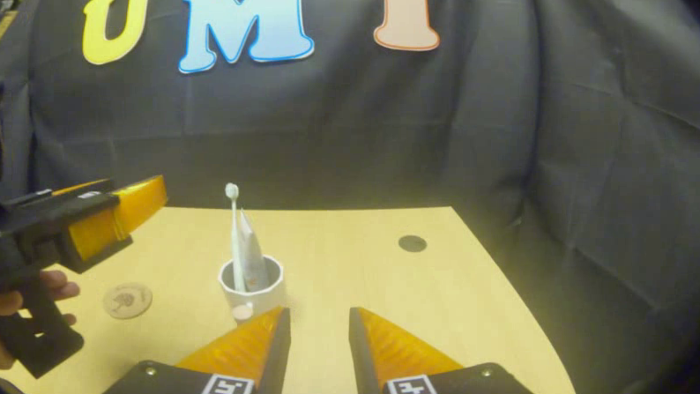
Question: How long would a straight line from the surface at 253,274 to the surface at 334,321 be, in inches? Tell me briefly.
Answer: The distance from the surface at 253,274 to the surface at 334,321 is 5.3 in.

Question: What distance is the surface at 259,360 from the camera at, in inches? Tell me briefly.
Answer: The range from the camera to the surface at 259,360 is 3.5 in.

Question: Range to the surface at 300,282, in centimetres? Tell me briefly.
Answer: From the viewpoint of this photo, the surface at 300,282 is 43.2 cm away.

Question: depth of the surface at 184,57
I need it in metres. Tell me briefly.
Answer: The surface at 184,57 lies at roughly 0.522 m from the camera.

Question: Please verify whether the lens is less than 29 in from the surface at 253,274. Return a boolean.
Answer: true

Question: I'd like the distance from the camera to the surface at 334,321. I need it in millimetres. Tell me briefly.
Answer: The range from the camera to the surface at 334,321 is 359 mm.

